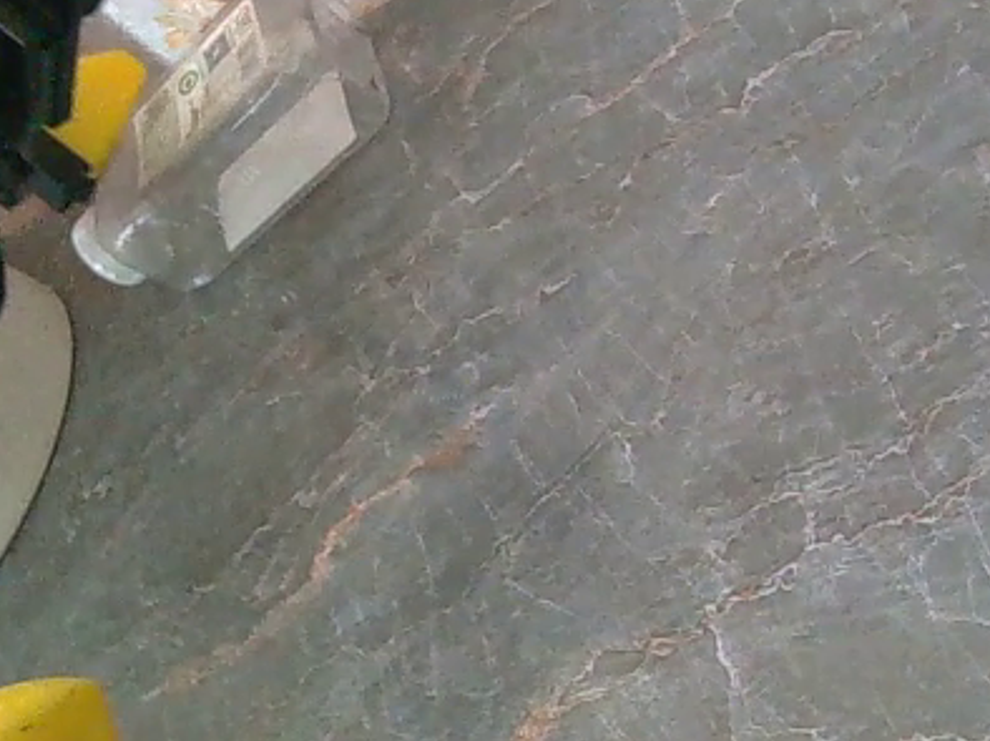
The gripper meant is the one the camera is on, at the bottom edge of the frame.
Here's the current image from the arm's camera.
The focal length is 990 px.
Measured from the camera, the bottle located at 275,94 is 39.6cm away.
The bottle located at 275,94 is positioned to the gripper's left.
